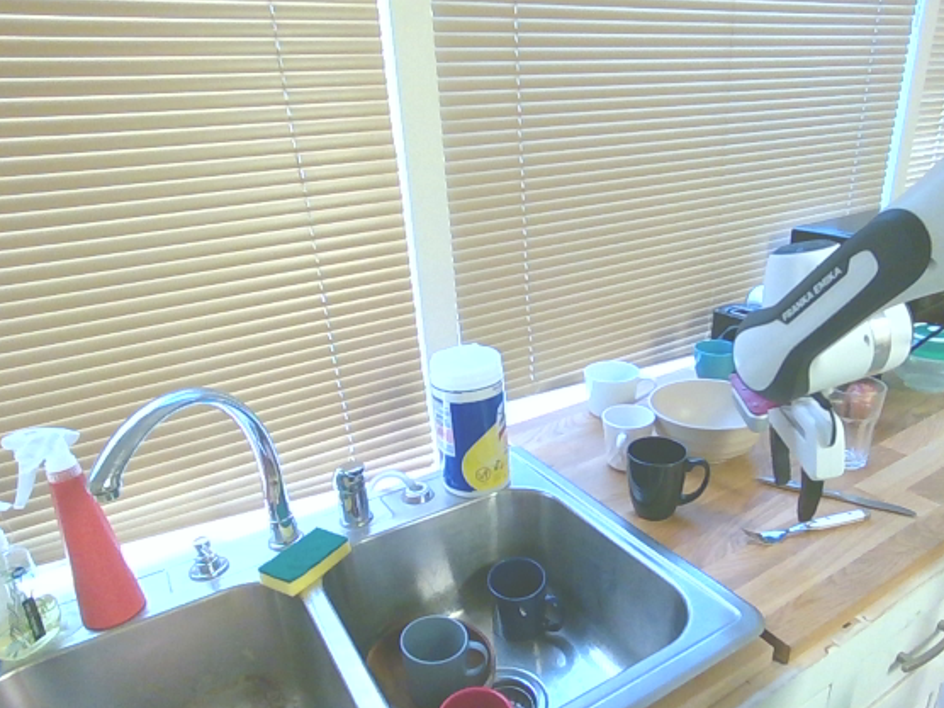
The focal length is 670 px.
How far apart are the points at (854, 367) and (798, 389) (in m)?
0.061
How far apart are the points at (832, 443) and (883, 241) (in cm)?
30.0
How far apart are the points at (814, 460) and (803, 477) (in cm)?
6.6
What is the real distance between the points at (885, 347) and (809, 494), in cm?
24.4
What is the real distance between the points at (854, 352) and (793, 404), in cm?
15.4
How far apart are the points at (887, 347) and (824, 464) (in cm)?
16.1
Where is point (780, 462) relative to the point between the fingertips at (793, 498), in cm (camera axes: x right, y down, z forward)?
-0.9, -4.6, 2.2
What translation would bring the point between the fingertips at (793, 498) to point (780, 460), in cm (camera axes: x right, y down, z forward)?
-1.0, -4.8, 2.0
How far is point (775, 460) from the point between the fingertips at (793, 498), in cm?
5.5
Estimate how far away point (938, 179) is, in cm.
48.1
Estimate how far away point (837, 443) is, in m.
0.741
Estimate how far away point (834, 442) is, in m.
0.734
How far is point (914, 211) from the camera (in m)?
0.492
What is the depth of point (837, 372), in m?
0.649
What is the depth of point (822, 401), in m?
0.743
